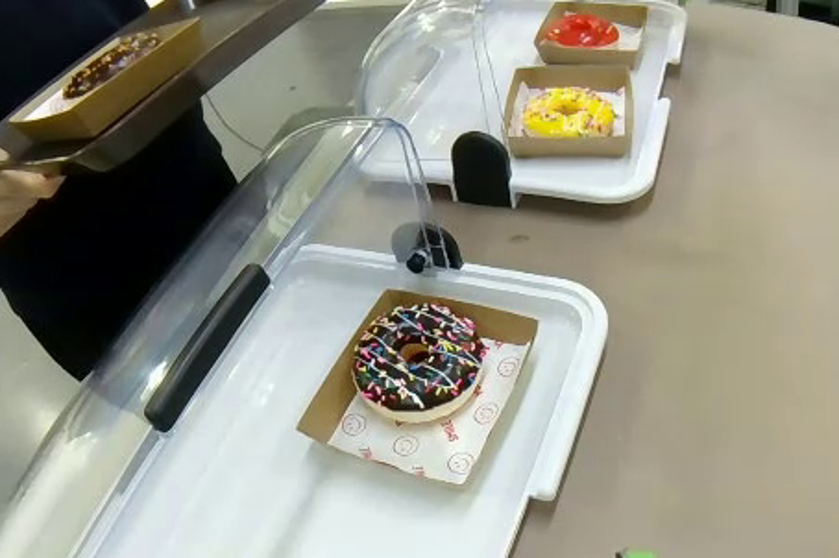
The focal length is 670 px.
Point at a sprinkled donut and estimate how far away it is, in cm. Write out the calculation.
Location: (418, 357)
Edge pixels: (365, 336), (469, 388)
Size in the image = sqrt((469 - 365)^2 + (388 - 336)^2) = 116 px
Actual size: about 8.7 cm
Depth = focal length * actual size / size in the image = 670 * 8.7 / 116 = 50.2 cm
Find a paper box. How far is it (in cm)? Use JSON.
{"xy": [610, 78], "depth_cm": 67.2}
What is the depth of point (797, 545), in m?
0.37
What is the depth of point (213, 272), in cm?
36.1
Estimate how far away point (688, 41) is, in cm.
74.7
